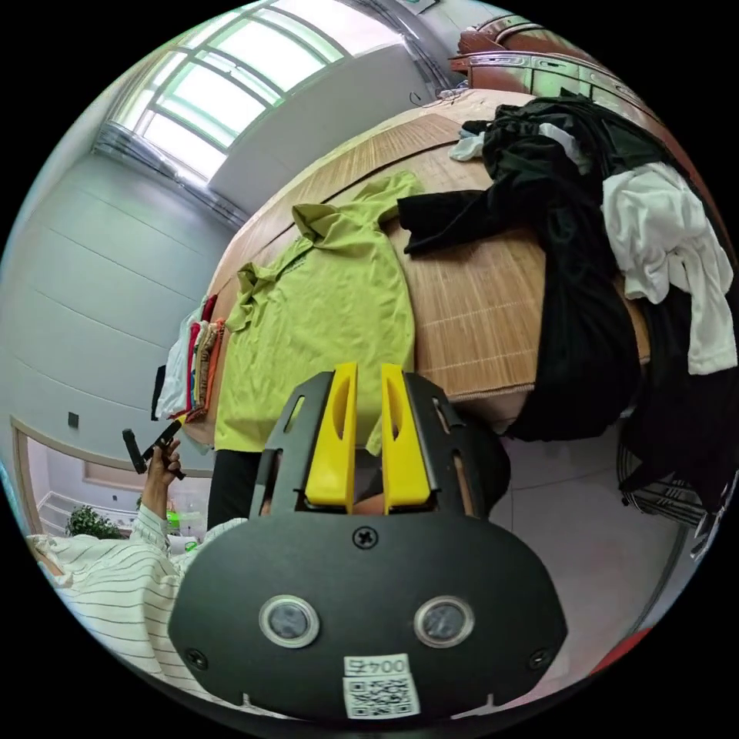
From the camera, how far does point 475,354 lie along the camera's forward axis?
245mm

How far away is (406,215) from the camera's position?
31.2 cm

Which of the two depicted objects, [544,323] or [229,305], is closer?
[544,323]

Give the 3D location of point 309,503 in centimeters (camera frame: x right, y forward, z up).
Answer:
(-2.0, 6.0, -4.1)

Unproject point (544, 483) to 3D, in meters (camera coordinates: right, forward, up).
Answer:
(0.610, 0.547, -0.375)

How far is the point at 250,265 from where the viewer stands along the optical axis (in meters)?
0.606

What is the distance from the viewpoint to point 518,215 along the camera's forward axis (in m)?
0.230

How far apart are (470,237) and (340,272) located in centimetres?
27.0

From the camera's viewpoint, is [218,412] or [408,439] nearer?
[408,439]

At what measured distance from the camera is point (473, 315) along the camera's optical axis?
25.9cm

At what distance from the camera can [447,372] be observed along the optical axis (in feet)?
0.845

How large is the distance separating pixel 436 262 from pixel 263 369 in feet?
1.406

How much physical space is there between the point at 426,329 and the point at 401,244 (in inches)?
7.85

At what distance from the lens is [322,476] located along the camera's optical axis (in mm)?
65

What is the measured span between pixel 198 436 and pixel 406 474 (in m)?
1.093

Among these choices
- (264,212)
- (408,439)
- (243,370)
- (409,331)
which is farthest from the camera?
(264,212)

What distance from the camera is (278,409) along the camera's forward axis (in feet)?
1.329

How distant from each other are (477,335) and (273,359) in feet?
1.356

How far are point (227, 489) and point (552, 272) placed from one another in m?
0.757

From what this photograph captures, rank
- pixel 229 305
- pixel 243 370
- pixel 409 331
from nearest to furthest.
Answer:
1. pixel 409 331
2. pixel 243 370
3. pixel 229 305

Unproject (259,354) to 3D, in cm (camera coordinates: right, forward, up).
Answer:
(-28.5, 50.5, 5.4)

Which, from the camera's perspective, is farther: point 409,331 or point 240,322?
point 240,322

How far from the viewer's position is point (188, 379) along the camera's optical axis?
61.3 cm
